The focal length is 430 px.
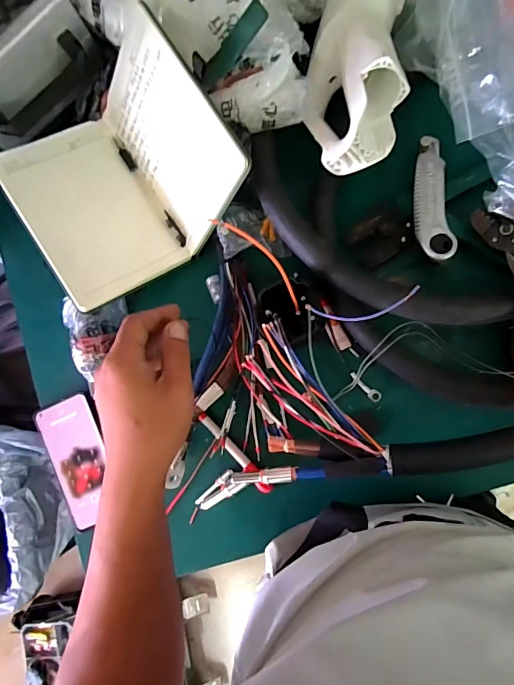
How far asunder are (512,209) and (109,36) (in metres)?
0.477

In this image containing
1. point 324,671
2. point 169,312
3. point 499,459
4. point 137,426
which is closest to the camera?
point 324,671

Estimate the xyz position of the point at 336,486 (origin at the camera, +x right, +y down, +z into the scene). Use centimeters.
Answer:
(9.4, 17.0, 49.0)

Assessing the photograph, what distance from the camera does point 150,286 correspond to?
1.833 ft

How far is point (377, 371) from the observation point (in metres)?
0.492

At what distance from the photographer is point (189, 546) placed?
505 millimetres

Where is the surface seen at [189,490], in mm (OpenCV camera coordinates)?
(-81, 180, 513)

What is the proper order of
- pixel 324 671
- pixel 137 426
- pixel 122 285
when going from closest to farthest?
pixel 324 671 < pixel 137 426 < pixel 122 285

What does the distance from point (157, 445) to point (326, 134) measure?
367mm

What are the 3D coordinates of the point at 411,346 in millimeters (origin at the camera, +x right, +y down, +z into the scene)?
(179, 6, 493)

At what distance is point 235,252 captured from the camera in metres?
0.506

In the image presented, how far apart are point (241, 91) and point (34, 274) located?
0.321 metres

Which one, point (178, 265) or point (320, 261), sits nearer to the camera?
point (320, 261)

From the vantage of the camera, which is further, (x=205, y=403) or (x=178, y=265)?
(x=178, y=265)

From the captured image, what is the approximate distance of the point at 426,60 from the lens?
1.596ft

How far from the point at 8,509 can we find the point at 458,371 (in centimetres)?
86.8

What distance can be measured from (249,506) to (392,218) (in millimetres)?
376

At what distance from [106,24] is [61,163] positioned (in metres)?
0.155

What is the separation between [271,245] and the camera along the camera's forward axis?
1.729 ft

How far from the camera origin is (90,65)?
0.543 metres

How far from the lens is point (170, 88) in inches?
19.01

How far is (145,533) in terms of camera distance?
0.306 meters

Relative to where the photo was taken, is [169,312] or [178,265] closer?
[169,312]
